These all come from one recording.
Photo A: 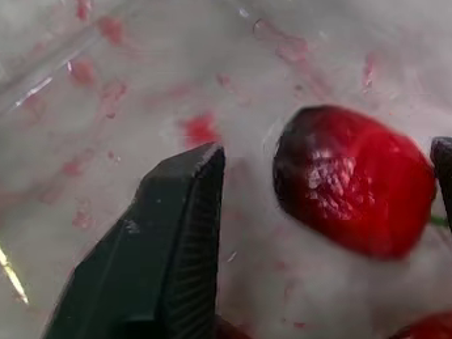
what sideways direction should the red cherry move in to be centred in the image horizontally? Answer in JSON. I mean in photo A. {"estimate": "left"}
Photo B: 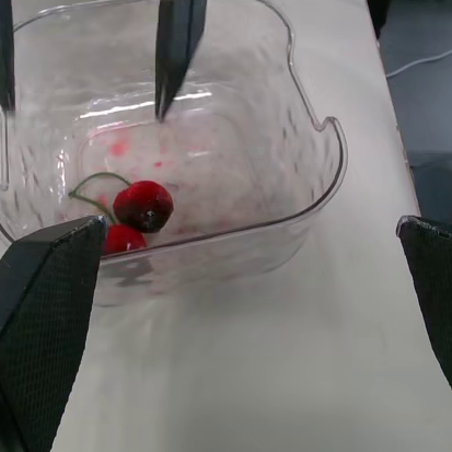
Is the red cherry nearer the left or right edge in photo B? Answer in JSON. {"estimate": "left"}
